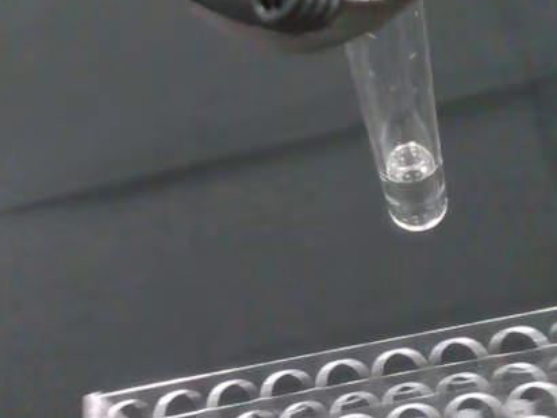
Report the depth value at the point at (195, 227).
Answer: 49.9 cm
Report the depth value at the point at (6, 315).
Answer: 49.2 cm
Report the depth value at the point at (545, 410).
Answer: 38.6 cm
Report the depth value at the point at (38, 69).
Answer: 62.2 cm
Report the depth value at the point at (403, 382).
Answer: 40.9 cm
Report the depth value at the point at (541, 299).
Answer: 42.3 cm
